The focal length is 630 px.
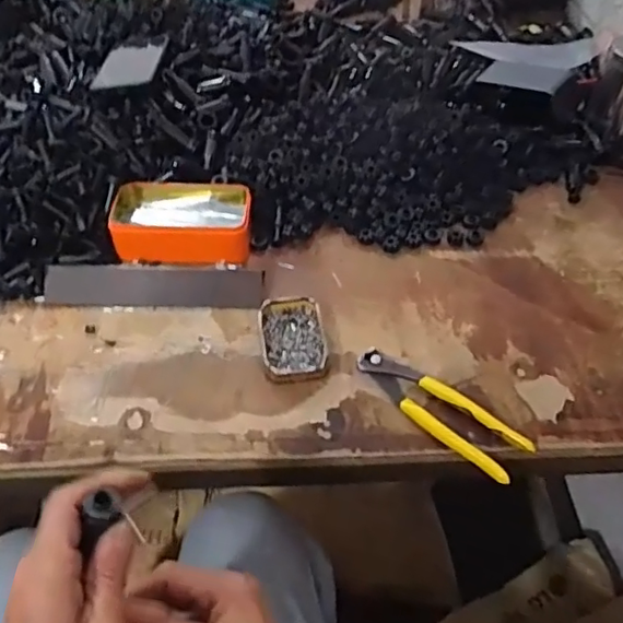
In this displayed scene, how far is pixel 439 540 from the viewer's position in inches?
48.38

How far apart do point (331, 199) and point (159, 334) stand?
9.61 inches

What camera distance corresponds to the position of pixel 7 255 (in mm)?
644

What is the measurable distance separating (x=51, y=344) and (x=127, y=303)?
0.082 metres

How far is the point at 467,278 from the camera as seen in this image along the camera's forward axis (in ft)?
2.179

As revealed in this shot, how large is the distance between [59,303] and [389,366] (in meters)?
0.334

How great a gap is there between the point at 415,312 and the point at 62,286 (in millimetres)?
355

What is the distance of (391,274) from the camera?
66.7 centimetres

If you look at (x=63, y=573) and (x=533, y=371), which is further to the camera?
(x=533, y=371)

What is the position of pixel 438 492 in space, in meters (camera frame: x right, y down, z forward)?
(0.254, 0.360, 1.263)

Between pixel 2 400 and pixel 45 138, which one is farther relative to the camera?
pixel 45 138

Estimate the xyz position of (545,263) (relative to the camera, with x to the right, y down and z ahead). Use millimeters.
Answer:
(249, -50, 673)

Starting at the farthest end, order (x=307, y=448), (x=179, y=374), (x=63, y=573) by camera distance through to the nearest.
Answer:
1. (x=179, y=374)
2. (x=307, y=448)
3. (x=63, y=573)

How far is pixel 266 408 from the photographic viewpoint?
1.843ft

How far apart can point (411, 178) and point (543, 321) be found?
226 mm

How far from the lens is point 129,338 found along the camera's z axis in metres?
0.613

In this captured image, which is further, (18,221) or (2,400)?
(18,221)

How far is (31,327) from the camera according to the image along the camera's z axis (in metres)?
0.620

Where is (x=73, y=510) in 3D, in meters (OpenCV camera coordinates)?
(-0.121, 0.102, 0.324)

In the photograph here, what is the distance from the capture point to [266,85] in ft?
2.606

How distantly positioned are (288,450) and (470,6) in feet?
2.692

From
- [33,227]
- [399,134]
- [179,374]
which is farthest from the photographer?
[399,134]

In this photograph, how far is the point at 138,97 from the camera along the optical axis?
73.4cm
